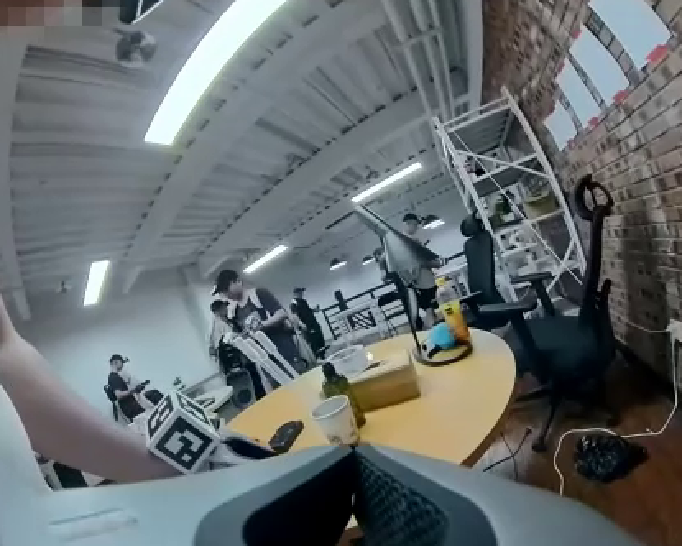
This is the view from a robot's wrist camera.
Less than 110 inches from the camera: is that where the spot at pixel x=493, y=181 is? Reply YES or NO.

YES.

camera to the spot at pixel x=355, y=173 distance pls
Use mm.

About 4289 millimetres.

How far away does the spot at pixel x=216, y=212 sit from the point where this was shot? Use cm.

About 407.2 centimetres.

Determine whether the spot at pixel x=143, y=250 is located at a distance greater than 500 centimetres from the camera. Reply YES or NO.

NO.

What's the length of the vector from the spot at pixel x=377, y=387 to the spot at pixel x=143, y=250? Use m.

About 4.251 metres.

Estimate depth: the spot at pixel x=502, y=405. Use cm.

About 32.5 centimetres.

